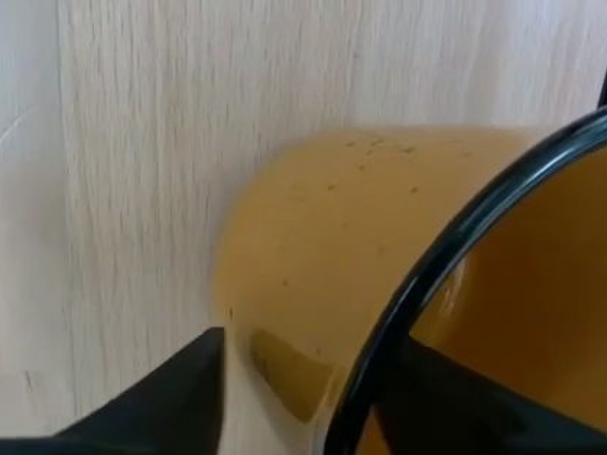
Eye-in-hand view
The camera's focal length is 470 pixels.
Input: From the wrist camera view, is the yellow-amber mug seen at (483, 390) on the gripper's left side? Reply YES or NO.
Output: NO
